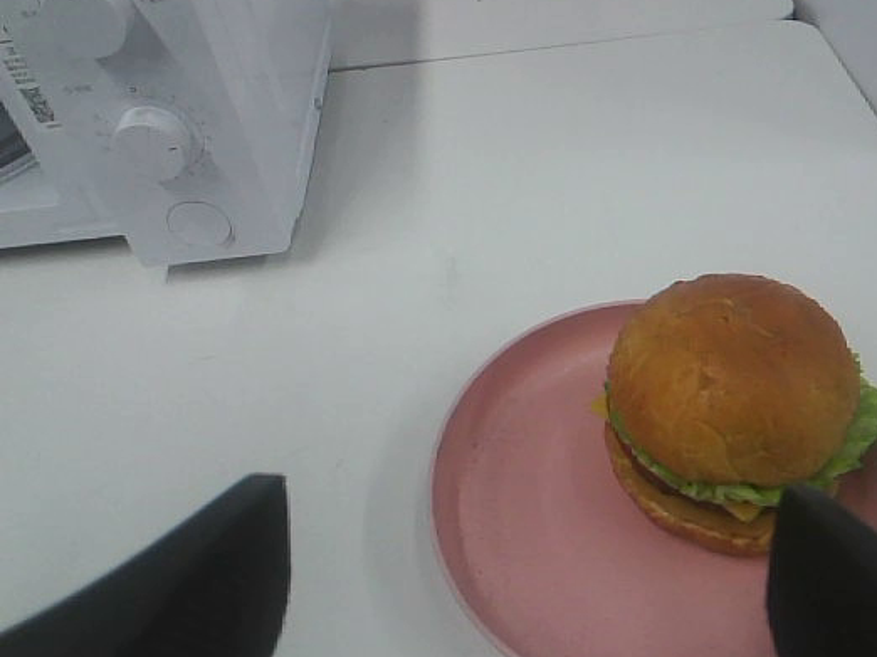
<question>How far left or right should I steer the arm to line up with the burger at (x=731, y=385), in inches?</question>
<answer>3.0 right</answer>
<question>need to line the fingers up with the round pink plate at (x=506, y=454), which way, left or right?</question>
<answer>left</answer>
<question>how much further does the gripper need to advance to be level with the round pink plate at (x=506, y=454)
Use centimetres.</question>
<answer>25.7</answer>
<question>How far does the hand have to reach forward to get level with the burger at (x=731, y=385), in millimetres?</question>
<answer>183</answer>
